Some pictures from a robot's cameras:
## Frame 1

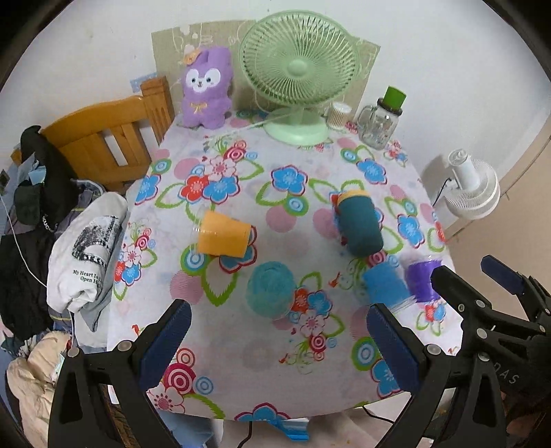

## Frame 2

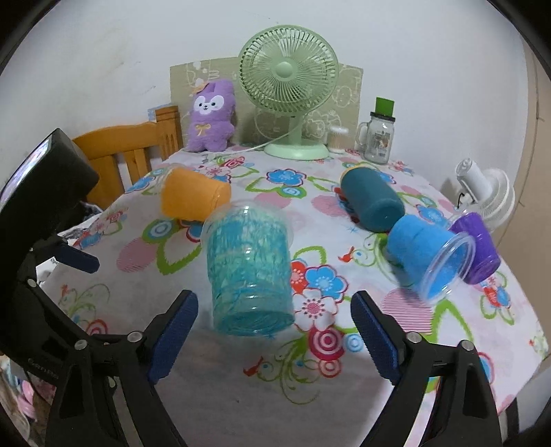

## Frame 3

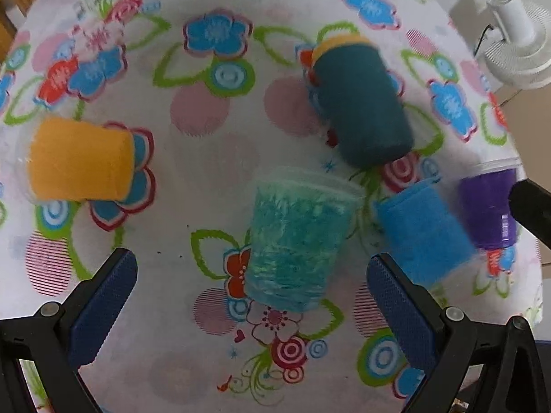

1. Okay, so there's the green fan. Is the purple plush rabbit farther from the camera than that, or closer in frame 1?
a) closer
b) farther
b) farther
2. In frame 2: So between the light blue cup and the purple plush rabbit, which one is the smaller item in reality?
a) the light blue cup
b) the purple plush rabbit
a) the light blue cup
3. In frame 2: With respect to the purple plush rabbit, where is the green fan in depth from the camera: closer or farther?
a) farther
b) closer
b) closer
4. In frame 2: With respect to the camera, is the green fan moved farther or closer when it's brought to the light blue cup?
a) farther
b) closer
b) closer
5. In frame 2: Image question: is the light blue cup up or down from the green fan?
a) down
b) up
a) down
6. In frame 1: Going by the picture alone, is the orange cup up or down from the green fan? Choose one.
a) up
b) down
b) down
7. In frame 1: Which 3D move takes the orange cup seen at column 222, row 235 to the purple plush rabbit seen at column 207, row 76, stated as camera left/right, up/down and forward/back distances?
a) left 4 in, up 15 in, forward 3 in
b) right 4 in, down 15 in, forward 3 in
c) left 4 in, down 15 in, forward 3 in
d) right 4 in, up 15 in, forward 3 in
a) left 4 in, up 15 in, forward 3 in
